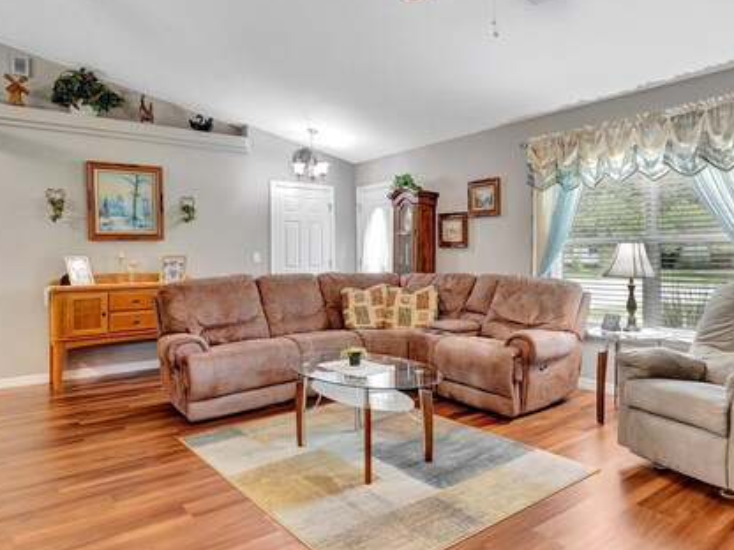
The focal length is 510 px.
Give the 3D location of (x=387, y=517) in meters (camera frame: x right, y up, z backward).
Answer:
(0.11, -1.07, -2.32)

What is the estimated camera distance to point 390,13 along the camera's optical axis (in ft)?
11.2

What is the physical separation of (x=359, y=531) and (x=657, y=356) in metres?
1.80

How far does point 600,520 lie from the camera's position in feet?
7.10

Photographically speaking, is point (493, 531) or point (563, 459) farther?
point (563, 459)

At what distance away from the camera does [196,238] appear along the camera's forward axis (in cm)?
606

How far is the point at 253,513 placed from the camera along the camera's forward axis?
2.47 metres

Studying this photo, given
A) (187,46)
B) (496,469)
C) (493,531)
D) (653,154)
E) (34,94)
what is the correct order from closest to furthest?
(493,531) → (496,469) → (653,154) → (187,46) → (34,94)

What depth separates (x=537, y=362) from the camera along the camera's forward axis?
349 centimetres

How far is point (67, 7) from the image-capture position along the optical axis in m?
4.33

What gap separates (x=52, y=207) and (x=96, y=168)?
0.54 m

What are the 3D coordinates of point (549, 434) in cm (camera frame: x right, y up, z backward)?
(120, -104, -322)

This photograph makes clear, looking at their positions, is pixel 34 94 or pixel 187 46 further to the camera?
pixel 34 94

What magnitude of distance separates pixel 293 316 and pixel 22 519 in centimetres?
245

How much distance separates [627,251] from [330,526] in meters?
2.64

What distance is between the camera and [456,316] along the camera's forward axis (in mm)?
4810

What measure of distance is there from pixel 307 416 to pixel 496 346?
1.46 metres

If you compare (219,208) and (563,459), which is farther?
(219,208)

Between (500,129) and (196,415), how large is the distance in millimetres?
3664

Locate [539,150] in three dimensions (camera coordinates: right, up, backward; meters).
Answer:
(1.58, 1.13, -4.41)

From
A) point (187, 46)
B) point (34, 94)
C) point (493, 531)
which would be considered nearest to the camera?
point (493, 531)

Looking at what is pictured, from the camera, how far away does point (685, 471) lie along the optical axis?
2362 mm

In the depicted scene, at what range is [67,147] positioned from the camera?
17.8 feet
